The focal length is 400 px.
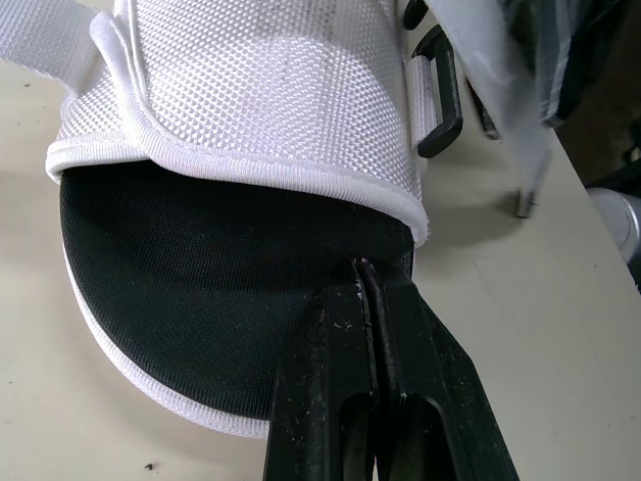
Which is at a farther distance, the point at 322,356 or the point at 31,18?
the point at 31,18

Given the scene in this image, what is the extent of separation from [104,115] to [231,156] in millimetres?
38

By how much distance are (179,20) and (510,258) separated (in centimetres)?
12.7

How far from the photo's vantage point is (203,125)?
0.090 meters

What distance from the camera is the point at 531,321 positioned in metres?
0.126

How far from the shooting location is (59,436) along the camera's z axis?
89 millimetres

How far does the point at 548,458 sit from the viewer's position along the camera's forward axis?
0.103 metres

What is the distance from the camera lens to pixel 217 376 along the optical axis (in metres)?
0.089

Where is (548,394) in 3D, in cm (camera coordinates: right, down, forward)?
(6.6, 4.5, 11.3)

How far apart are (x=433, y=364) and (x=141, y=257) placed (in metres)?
0.076

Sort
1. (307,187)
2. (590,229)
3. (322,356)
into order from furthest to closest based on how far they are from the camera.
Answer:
(590,229), (307,187), (322,356)

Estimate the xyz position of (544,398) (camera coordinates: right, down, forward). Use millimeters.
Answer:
(64, 45, 112)

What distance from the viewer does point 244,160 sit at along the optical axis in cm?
8.6

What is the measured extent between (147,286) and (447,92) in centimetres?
9.1

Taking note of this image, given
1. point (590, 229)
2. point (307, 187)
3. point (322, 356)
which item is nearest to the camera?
point (322, 356)

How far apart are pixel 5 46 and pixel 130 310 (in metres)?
0.070

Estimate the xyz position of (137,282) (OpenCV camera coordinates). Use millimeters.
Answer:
(-45, 10, 98)

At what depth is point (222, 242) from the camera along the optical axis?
0.344 ft

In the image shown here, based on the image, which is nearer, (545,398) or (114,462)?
(114,462)

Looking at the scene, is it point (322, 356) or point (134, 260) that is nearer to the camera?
point (322, 356)

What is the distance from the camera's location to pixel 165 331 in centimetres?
9.3

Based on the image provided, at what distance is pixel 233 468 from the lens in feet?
0.286

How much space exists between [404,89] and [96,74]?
8.4 cm
